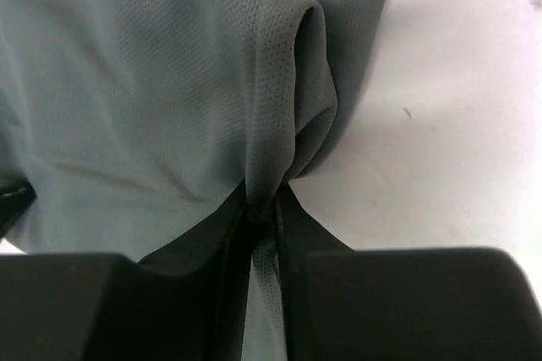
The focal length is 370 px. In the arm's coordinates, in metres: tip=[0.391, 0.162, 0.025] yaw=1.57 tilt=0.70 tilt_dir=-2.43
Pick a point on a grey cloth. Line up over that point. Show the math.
Grey cloth: pixel (133, 87)
Where the gripper would land: (264, 185)
Offset right in the image ≈ -0.054 m
Offset up in the image ≈ 0.037 m
Image right, in the arm's axes = (cos(yaw), sin(yaw)) = (cos(1.57), sin(1.57)) = (0.001, 1.000)
Image up, in the arm's axes = (-sin(yaw), cos(yaw)) = (-1.000, 0.001)
Move = offset right × image right + offset up × image up = -0.054 × (0.001, 1.000) + 0.037 × (-1.000, 0.001) = (-0.037, -0.054) m
Goal = tip + move = (0.391, 0.162) + (-0.037, -0.054) = (0.354, 0.108) m
Length of the move = √((-0.037)² + (-0.054)²) = 0.065 m
Already lined up (within 0.02 m)? 0.065 ≥ 0.02, so no
